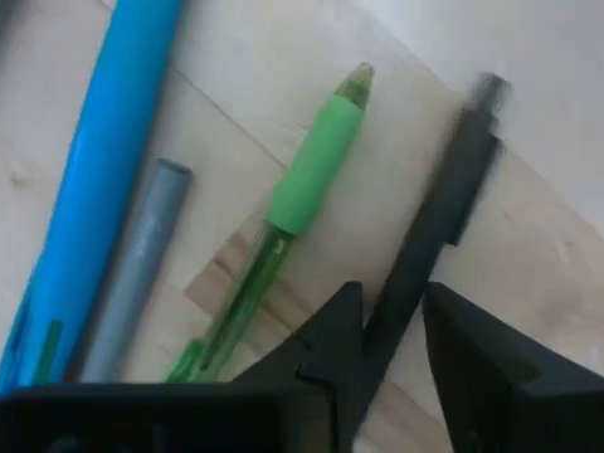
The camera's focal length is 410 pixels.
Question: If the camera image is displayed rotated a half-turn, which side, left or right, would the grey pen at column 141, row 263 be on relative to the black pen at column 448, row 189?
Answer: right

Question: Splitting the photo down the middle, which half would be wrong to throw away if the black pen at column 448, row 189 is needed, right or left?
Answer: right

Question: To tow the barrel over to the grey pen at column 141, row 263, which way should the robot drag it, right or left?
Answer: left

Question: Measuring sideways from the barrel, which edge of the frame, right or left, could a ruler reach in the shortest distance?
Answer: right

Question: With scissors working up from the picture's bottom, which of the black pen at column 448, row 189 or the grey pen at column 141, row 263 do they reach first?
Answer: the grey pen

